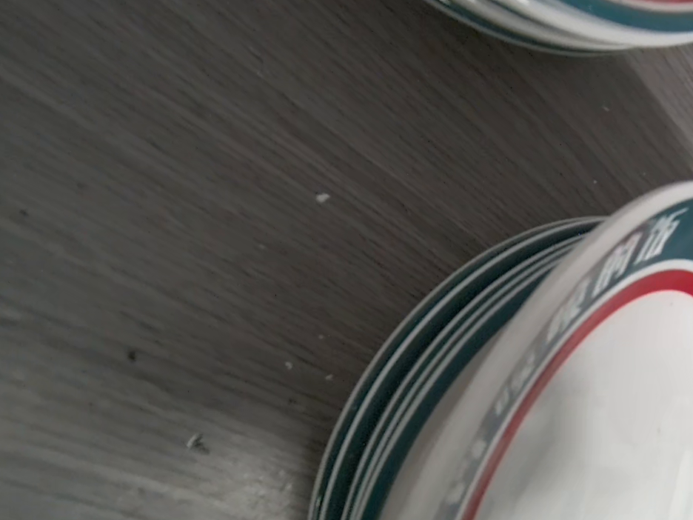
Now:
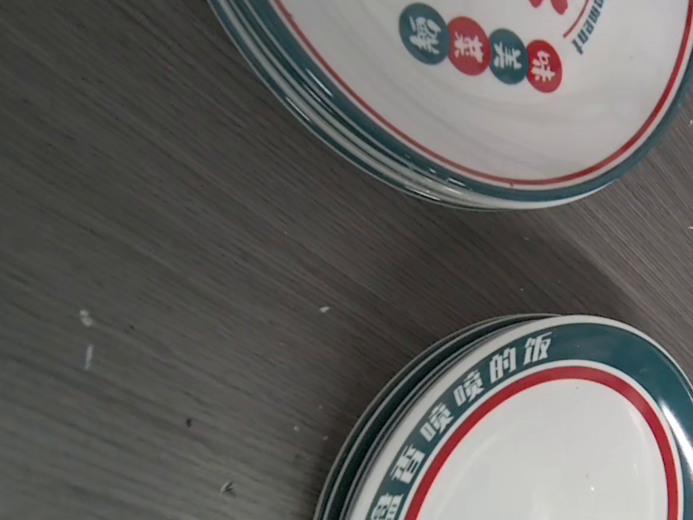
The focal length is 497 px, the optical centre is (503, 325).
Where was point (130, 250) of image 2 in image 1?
[5, 87]
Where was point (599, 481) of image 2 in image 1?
[684, 442]
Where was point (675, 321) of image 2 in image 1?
out of view
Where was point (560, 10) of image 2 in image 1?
out of view
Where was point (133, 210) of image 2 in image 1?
[1, 16]
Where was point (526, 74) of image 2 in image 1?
out of view
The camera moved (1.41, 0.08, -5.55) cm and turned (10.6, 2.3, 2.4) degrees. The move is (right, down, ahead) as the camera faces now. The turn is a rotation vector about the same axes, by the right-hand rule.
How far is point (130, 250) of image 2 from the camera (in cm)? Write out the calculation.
In image 1: (5, 87)
Lens distortion: small, but non-square pixels can throw off triangulation
Estimated depth ≈ 15.2 cm
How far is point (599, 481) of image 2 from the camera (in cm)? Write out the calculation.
In image 1: (684, 442)
Lens distortion: small, but non-square pixels can throw off triangulation
Estimated depth ≈ 21.2 cm
